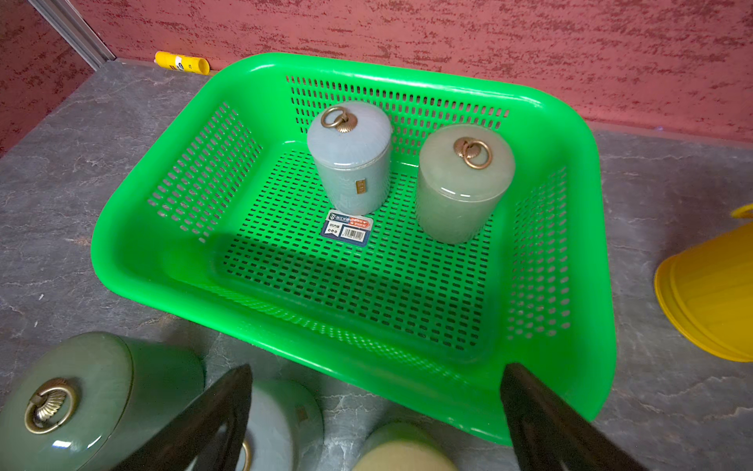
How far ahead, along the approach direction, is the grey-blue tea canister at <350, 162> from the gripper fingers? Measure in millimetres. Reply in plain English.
For the fingertips to be even with the grey-blue tea canister at <350, 162>, the arm must advance 169 millimetres.
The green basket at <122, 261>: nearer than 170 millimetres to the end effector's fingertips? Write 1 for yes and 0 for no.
0
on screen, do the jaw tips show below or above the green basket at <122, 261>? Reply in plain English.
In the photo, the jaw tips are below the green basket at <122, 261>.
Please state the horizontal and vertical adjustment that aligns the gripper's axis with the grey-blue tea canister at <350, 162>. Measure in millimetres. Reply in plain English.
In the gripper frame, pointing the fingers straight at the grey-blue tea canister at <350, 162> calls for a shift of 20 millimetres left and 34 millimetres up.
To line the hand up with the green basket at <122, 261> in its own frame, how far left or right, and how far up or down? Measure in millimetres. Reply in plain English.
The in-plane displacement from the gripper axis to the green basket at <122, 261> amounts to 189 millimetres left and 20 millimetres down.
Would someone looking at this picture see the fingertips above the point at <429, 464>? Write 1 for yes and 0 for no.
1.
